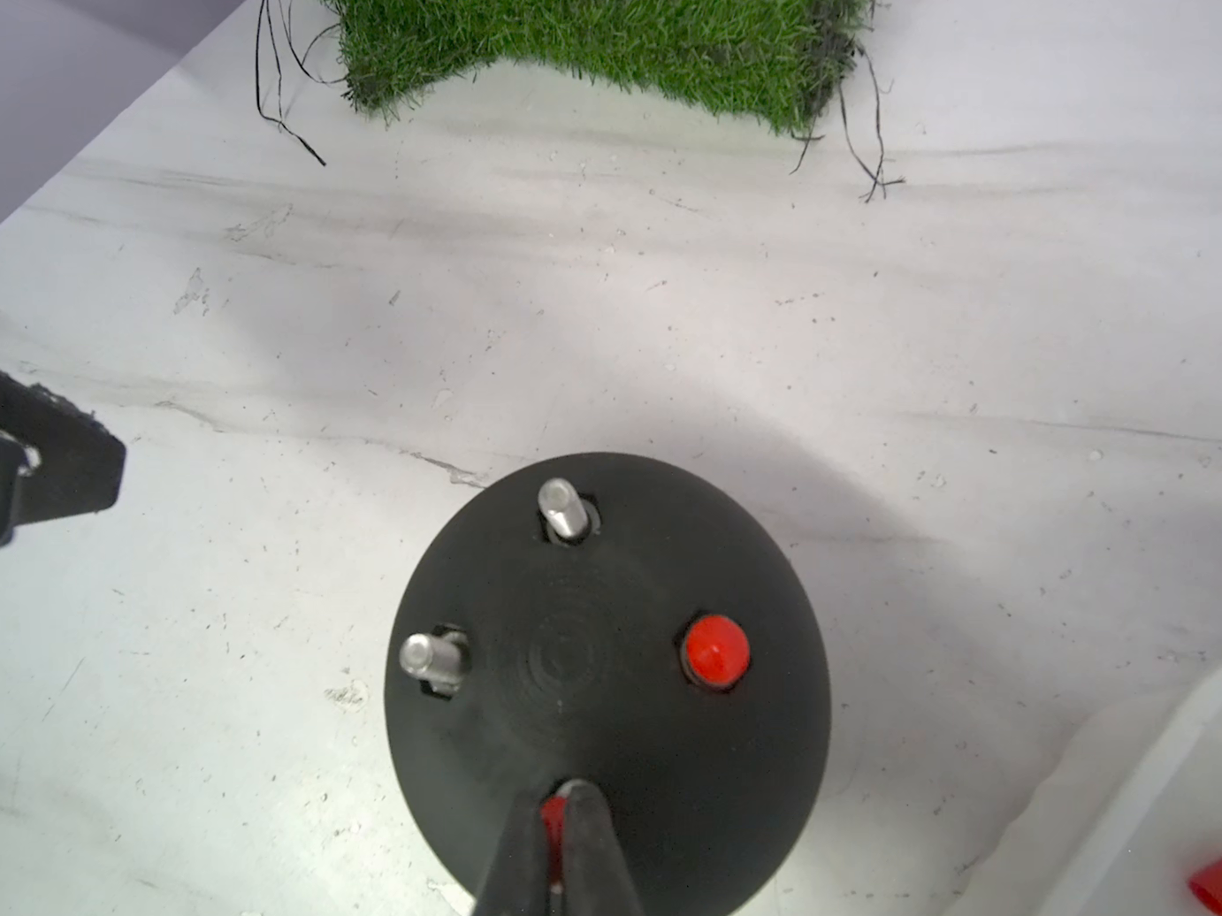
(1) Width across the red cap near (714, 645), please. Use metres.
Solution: Maybe 0.012m.
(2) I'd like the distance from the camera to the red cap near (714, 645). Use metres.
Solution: The depth is 0.105m.
